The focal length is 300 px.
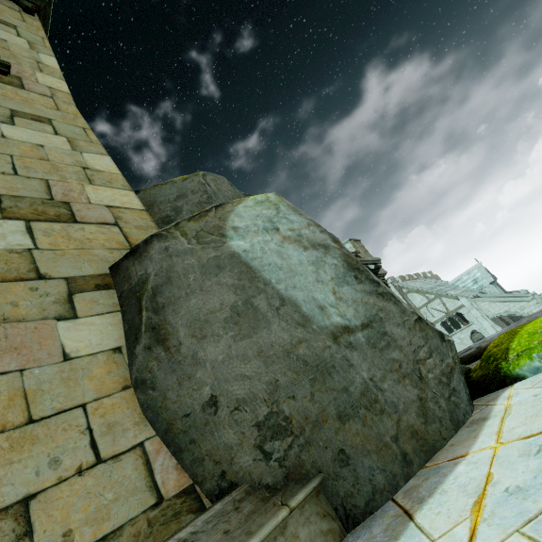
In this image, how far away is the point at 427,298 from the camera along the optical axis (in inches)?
1528

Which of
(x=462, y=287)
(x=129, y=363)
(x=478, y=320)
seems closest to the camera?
(x=129, y=363)

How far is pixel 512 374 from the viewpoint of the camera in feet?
8.45

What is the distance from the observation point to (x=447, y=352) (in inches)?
102

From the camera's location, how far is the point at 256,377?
78.7 inches

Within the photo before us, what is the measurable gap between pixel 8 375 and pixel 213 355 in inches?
44.6

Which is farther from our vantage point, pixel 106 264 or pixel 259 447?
pixel 106 264

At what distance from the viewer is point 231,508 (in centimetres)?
159

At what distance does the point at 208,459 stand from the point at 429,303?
4222 centimetres

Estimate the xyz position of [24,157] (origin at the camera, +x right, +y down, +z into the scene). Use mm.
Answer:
(-2403, -1101, 2870)

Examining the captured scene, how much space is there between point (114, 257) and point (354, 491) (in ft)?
8.15

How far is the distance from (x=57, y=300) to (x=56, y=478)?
1112mm

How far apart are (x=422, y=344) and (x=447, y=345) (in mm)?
273

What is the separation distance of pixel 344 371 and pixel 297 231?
1.20 metres

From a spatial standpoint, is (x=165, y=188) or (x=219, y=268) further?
(x=165, y=188)

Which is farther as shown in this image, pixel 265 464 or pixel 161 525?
pixel 265 464

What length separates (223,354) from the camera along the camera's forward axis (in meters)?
2.03

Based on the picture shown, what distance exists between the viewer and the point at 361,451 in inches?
75.2

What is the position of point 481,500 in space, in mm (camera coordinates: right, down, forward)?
(917, 1007, 1337)

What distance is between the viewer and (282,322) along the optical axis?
2.19 metres

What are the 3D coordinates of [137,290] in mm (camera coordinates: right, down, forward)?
(-1021, 152, 2250)

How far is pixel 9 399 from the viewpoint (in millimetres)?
1507

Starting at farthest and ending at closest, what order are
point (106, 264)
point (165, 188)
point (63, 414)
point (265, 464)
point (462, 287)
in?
1. point (462, 287)
2. point (165, 188)
3. point (106, 264)
4. point (265, 464)
5. point (63, 414)
